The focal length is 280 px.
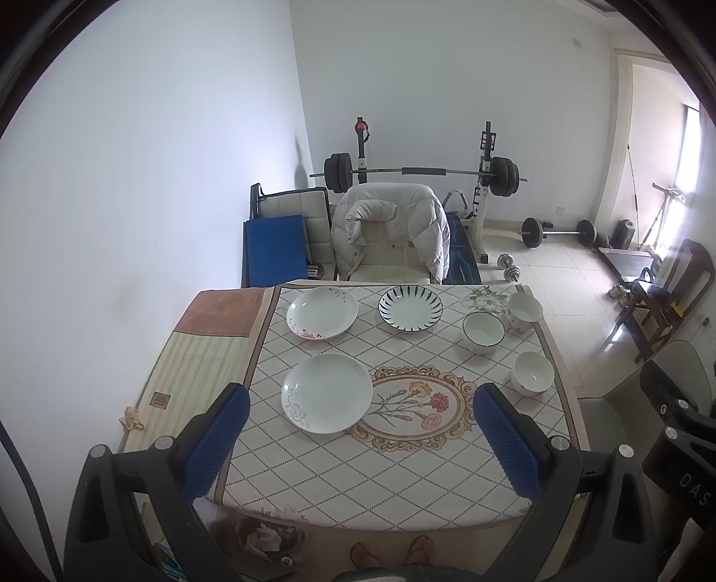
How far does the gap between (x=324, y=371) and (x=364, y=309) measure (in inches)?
8.74

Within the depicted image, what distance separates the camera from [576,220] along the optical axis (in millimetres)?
2124

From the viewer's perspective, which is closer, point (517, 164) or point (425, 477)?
point (425, 477)

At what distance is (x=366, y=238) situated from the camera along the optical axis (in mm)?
1311

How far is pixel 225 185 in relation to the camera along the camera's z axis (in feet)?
3.316

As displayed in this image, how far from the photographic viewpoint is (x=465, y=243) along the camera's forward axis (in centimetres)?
189.0

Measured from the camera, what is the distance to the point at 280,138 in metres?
1.491

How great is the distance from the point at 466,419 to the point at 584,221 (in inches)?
110.60

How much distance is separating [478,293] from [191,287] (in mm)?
976

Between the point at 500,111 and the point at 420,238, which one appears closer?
the point at 420,238

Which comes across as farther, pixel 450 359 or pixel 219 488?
pixel 450 359

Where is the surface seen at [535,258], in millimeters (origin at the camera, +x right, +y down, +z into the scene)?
(1531, -398, 2013)

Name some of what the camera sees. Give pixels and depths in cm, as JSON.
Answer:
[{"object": "barbell rack", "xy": [420, 172], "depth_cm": 180.1}, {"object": "striped mat", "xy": [196, 358], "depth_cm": 68.9}, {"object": "white jacket", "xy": [394, 233], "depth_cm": 126.4}]

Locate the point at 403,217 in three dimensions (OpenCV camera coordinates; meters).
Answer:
(0.203, -0.400, 1.203)

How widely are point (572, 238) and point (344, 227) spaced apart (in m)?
2.576

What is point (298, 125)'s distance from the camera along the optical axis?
175.3cm

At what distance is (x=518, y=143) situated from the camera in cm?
176.9

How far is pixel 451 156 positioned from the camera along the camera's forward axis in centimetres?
197.7
